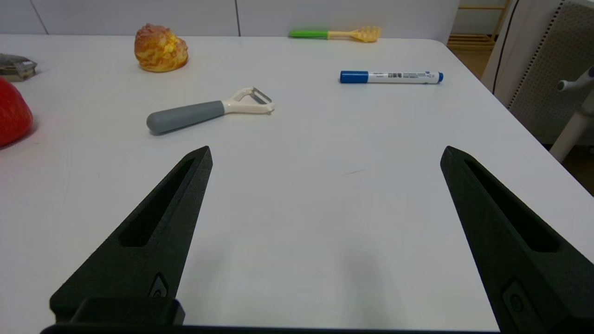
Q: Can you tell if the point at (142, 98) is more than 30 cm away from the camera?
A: Yes.
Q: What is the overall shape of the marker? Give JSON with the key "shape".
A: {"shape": "long thin cylinder"}
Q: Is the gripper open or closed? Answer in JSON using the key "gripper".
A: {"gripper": "open"}
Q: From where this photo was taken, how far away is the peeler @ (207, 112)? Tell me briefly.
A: I'd estimate 34.8 cm.
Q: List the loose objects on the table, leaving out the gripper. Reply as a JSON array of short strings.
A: ["golden-brown bread-like item", "peeler with grey handle", "green and yellow utensil", "blue and white marker", "rounded red object", "grey metallic object"]
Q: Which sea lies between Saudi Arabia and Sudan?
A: The Red Sea
